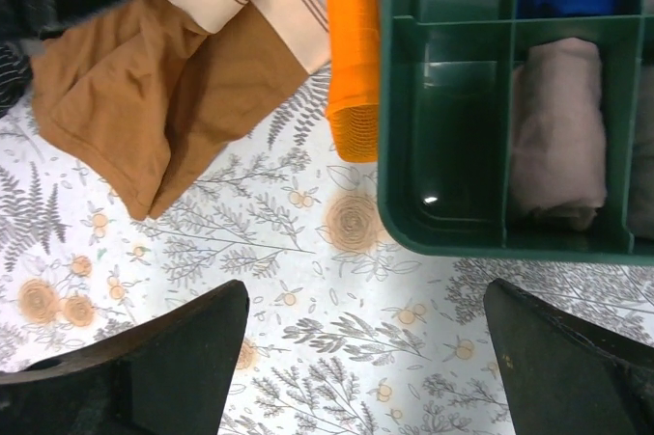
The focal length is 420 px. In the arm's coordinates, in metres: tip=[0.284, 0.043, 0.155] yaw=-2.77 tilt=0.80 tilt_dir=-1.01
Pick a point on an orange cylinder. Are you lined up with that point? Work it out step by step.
Orange cylinder: pixel (351, 38)
Going straight down, the gripper lands at: (408, 242)
Offset right in the image ≈ -0.032 m
Offset up in the image ≈ 0.128 m
Image right, in the arm's axes = (cos(yaw), sin(yaw)) = (cos(-2.77), sin(-2.77)) = (-0.932, -0.363)
Image up, in the arm's axes = (-sin(yaw), cos(yaw)) = (0.363, -0.932)
Move = offset right · image right + offset up · image up = -0.032 · (-0.932, -0.363) + 0.128 · (0.363, -0.932) = (0.076, -0.108) m
Target = tip + move = (0.284, 0.043) + (0.076, -0.108) = (0.360, -0.065) m
Distance to move = √(0.076² + (-0.108)²) = 0.132 m
Lined up (within 0.02 m)? 0.132 ≥ 0.02, so no
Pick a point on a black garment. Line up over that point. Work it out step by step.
Black garment: pixel (4, 67)
Going straight down, the gripper lands at: (408, 242)
Offset right in the image ≈ -0.293 m
Offset up in the image ≈ 0.127 m
Image right, in the arm's axes = (cos(yaw), sin(yaw)) = (cos(-2.77), sin(-2.77)) = (-0.932, -0.363)
Image up, in the arm's axes = (-sin(yaw), cos(yaw)) = (0.363, -0.932)
Move = offset right · image right + offset up · image up = -0.293 · (-0.932, -0.363) + 0.127 · (0.363, -0.932) = (0.319, -0.012) m
Target = tip + move = (0.284, 0.043) + (0.319, -0.012) = (0.603, 0.031) m
Distance to move = √(0.319² + (-0.012)²) = 0.319 m
Lined up to begin with (within 0.02 m)? 0.319 ≥ 0.02, so no
